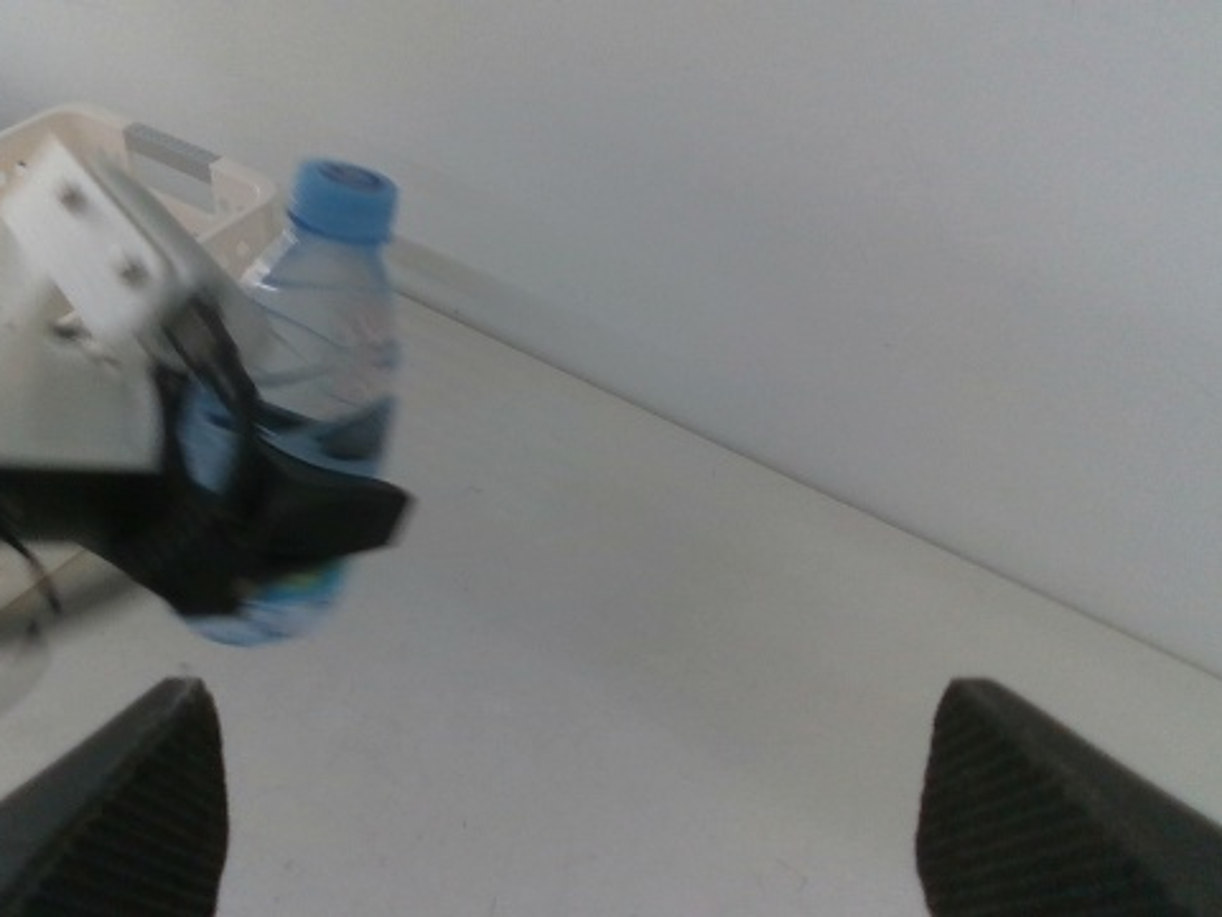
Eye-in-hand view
> how wide the round blue cap located at (344, 199) is in millimetres? Format: JSON
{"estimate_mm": 30}
> Find the depth of the bottle located at (322, 370). (in millimetres) Format: JSON
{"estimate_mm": 336}
